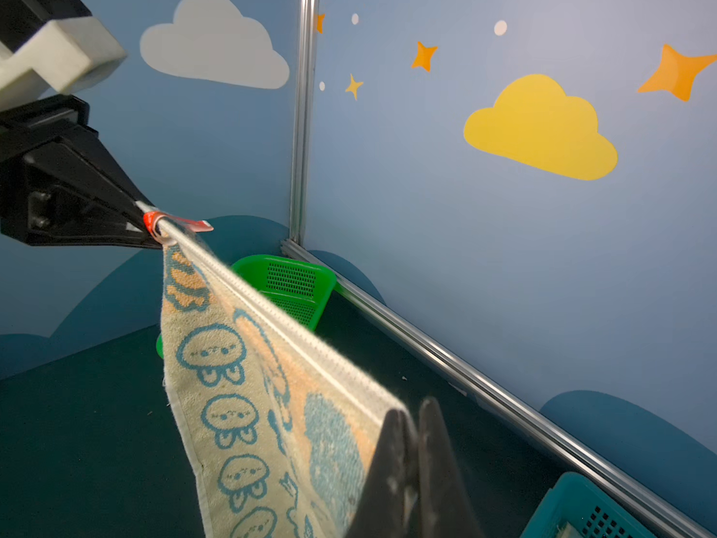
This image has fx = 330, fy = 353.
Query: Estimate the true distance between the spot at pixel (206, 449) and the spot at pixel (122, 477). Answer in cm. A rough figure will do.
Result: roughly 43 centimeters
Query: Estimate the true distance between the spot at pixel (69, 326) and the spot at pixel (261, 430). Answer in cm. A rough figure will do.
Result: roughly 75 centimeters
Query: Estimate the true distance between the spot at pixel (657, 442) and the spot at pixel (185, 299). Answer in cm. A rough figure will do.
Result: roughly 67 centimeters
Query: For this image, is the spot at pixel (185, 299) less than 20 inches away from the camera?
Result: yep
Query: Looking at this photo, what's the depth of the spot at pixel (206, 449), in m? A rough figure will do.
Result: roughly 0.24 meters
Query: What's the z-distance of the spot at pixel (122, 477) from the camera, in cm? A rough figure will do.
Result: roughly 55 centimeters
